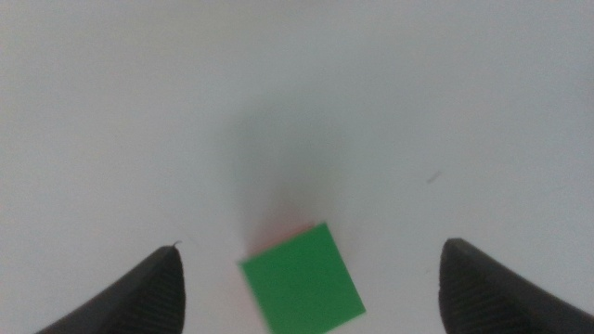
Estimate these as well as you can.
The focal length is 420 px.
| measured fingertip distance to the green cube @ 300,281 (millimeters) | 88 |
